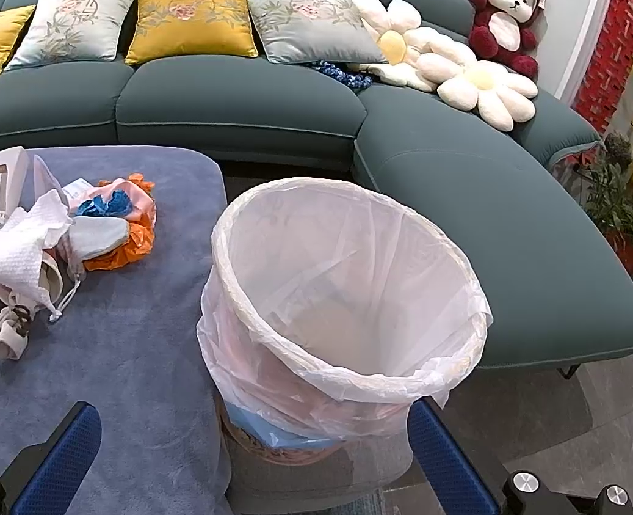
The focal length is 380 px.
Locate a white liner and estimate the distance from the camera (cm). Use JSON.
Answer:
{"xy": [346, 310], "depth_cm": 48.0}

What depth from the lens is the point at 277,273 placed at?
0.436 metres

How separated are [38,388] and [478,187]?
2.920ft

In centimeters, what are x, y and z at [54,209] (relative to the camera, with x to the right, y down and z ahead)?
(-24.1, -5.2, 29.1)

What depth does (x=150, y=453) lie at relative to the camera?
0.772ft

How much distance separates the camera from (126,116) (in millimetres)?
876

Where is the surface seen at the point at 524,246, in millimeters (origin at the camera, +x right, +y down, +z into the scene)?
(436, -34, 706)

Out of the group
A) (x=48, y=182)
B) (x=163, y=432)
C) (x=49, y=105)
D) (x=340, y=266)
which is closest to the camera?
(x=163, y=432)

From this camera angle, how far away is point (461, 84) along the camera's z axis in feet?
4.134

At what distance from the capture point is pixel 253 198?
340mm

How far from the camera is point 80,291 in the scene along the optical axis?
1.060 feet

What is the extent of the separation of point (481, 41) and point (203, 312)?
1.804 metres

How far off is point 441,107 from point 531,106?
17.59 inches

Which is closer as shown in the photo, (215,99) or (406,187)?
(406,187)

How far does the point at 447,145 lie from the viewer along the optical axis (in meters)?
0.953

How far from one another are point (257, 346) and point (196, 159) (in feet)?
1.291

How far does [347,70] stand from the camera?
1222 millimetres

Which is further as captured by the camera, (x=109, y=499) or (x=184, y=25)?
(x=184, y=25)
